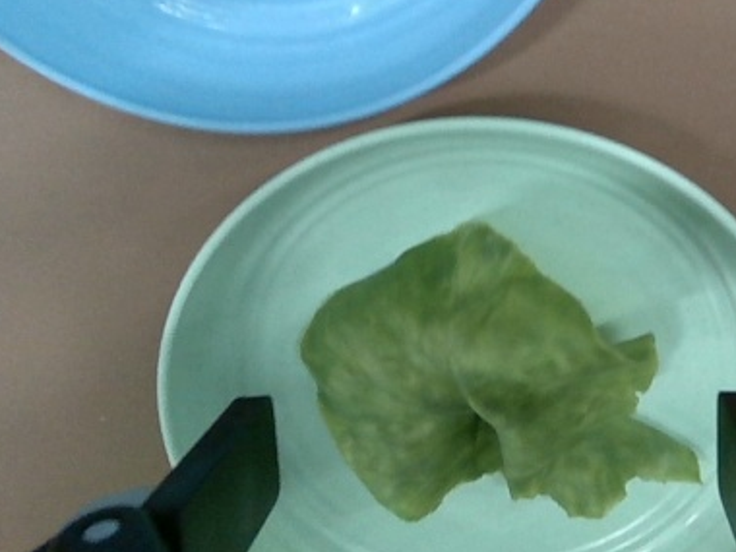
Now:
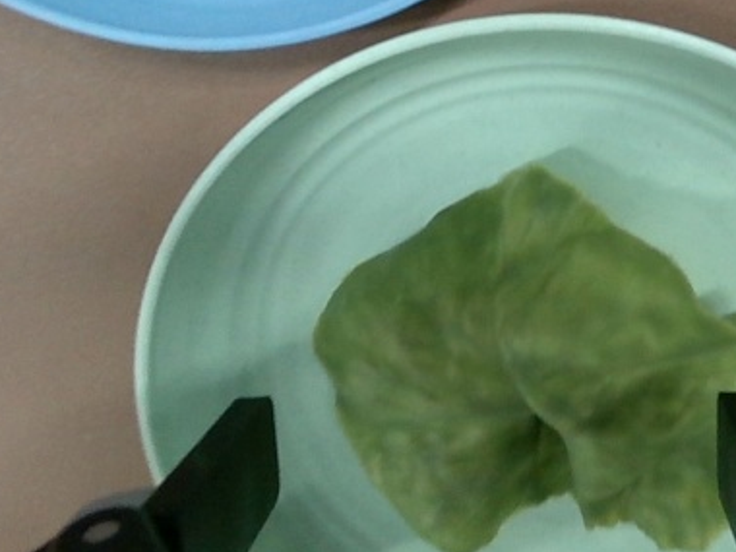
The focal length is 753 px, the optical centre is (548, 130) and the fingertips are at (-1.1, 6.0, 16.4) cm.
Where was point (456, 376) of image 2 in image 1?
[415, 383]
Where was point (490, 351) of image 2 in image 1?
[443, 365]
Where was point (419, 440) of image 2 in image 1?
[384, 430]
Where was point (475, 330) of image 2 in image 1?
[432, 348]
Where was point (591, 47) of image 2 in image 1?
[529, 138]
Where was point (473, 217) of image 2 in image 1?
[433, 259]
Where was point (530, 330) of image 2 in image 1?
[474, 351]
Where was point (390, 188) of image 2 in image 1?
[366, 232]
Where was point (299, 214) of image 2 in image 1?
[291, 250]
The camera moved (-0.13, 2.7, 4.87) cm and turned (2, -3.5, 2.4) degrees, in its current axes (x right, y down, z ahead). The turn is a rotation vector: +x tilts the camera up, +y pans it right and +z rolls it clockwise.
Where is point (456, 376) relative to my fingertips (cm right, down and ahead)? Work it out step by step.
Match in image 1: (415, 383)
Lens distortion: small
Without the rotation = (415, 383) rotated by (-2, 3.5, -2.4) degrees = (472, 415)
Disparity in y = 415 - 376 = 39 px
Pixels from centre = 415 - 130 = 285 px
Depth = (focal length · move down - pixels from centre · move ahead) / disparity = (753 · 2.7 - 285 · 4.87) / 39 = (2033.1 - 1387.95) / 39 = 645.15 / 39 = 16.5 cm
Right of the camera = (x - centre x) · depth / focal length = (456 - 548) · 16.5 / 753 = -2.0 cm
Down from the camera = (y - centre y) · depth / focal length = (376 - 130) · 16.5 / 753 = 5.4 cm
From the fingertips = (right, down, depth) - fingertips = (-2.0, 5.4, 16.5) - (-1.1, 6.0, 16.4) = (-0.9, -0.6, 0.1) cm
Between the fingers? yes
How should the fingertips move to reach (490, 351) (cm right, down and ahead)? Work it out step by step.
Match in image 1: (443, 365)
Lens distortion: small
Without the rotation = (443, 365) rotated by (-2, 3.5, -2.4) degrees = (499, 396)
Disparity in y = 396 - 351 = 45 px
Pixels from centre = 396 - 130 = 266 px
Depth = (focal length · move down - pixels from centre · move ahead) / disparity = (753 · 2.7 - 266 · 4.87) / 45 = (2033.1 - 1295.42) / 45 = 737.68 / 45 = 16.4 cm
Right of the camera = (x - centre x) · depth / focal length = (490 - 548) · 16.4 / 753 = -1.3 cm
Down from the camera = (y - centre y) · depth / focal length = (351 - 130) · 16.4 / 753 = 4.8 cm
From the fingertips = (right, down, depth) - fingertips = (-1.3, 4.8, 16.4) - (-1.1, 6.0, 16.4) = (-0.2, -1.2, 0.0) cm
Between the fingers? maybe
